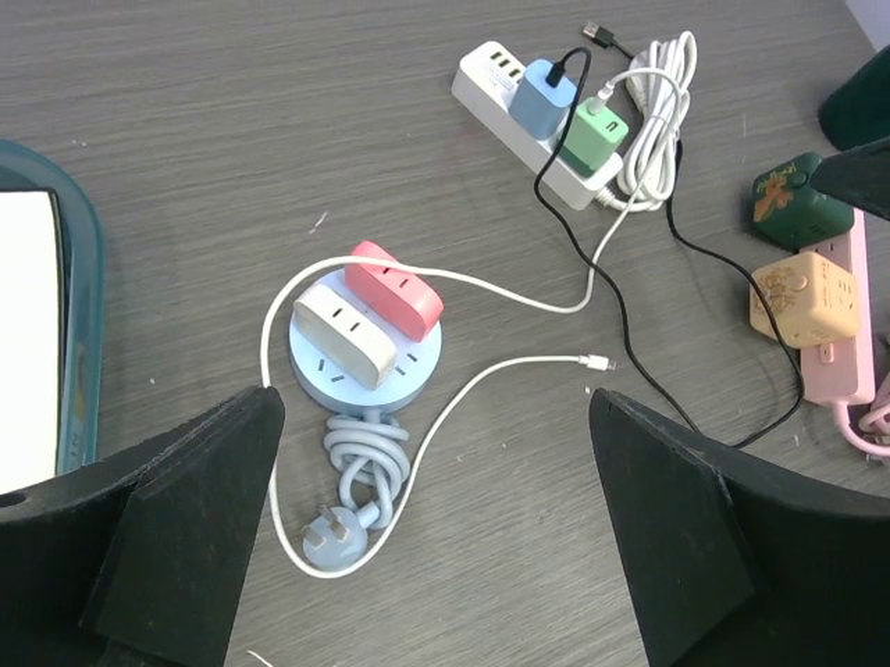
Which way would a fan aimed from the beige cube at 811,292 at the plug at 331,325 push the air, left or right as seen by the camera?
left
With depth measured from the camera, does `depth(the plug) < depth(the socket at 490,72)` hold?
yes
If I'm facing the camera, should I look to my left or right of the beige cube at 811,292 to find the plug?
right
